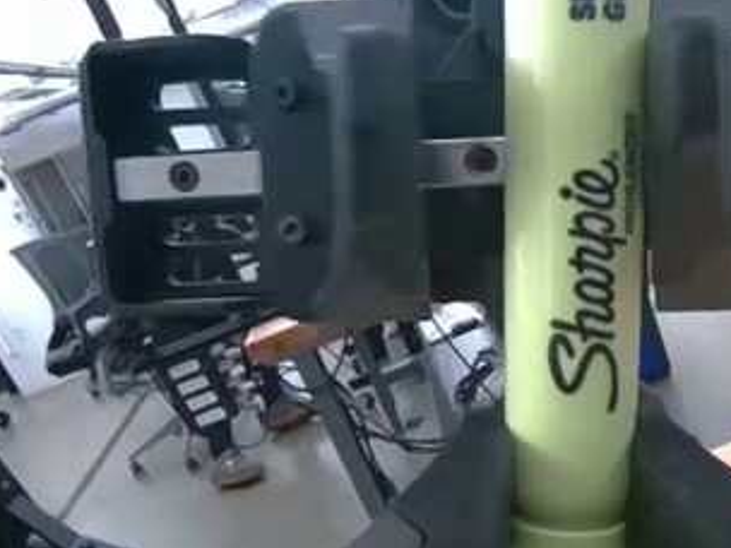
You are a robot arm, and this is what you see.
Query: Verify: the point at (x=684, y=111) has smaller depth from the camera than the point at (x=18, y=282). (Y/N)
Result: Y
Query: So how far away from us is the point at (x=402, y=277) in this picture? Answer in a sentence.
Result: In camera coordinates, the point at (x=402, y=277) has a depth of 130 mm.
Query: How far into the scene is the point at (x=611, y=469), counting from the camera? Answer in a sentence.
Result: The camera sees the point at (x=611, y=469) at a depth of 90 mm.
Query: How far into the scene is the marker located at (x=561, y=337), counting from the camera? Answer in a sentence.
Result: Measured from the camera, the marker located at (x=561, y=337) is 90 mm away.
